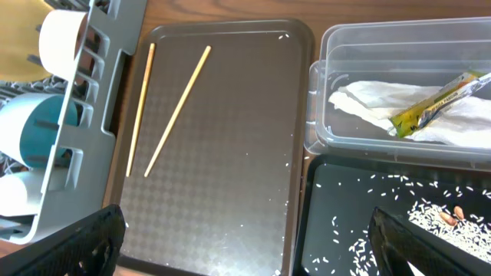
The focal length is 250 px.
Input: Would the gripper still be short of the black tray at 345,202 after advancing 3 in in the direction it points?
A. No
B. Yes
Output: B
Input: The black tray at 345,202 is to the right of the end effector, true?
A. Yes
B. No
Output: A
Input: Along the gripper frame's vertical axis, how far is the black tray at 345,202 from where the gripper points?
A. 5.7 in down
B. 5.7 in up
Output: A
